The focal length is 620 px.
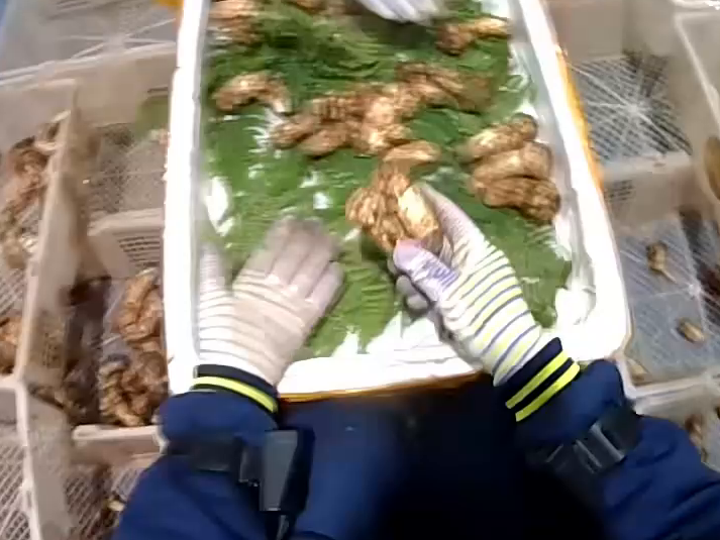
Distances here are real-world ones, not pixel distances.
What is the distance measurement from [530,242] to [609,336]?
0.467 feet

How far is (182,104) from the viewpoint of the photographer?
68.0 cm

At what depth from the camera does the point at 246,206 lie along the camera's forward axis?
2.216 ft

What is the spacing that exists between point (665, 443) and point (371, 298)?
33.5 cm

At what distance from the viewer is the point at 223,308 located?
530 mm

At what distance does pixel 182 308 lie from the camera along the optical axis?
23.63 inches

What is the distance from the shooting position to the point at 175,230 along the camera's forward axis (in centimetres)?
62.3

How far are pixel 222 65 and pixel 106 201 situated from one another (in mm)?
578

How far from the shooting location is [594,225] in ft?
1.916

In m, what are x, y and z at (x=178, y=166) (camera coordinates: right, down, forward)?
(-0.198, -0.112, 0.649)

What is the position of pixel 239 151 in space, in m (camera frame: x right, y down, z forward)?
(-0.142, -0.139, 0.711)

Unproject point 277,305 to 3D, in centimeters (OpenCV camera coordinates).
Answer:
(-7.5, 3.2, 56.0)

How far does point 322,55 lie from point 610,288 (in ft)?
1.407

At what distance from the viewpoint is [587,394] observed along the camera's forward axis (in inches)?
16.24

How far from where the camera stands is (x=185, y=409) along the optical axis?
0.490 metres

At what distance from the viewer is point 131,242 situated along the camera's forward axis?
3.550 ft
